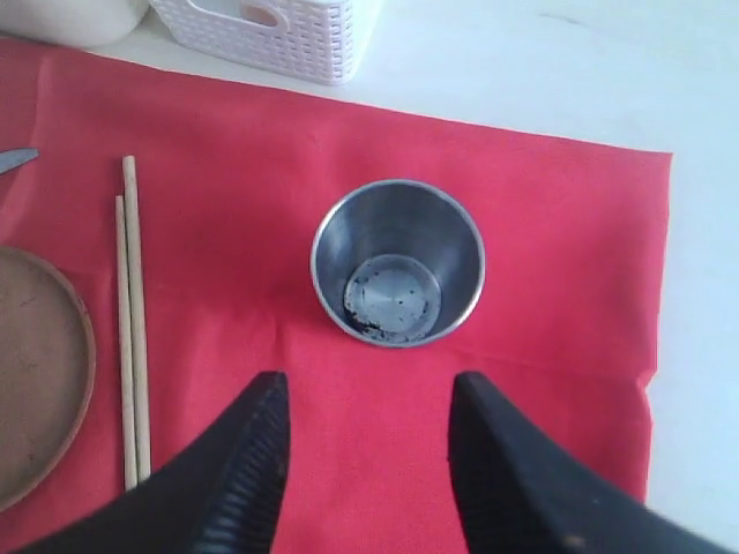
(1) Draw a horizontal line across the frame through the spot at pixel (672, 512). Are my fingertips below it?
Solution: no
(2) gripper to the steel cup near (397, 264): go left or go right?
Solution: right
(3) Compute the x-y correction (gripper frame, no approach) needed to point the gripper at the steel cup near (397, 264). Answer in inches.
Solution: 0.7 in to the right, 1.9 in down
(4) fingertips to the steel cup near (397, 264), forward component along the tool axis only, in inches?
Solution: approximately 8.1 in
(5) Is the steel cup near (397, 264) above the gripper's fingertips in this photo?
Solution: yes
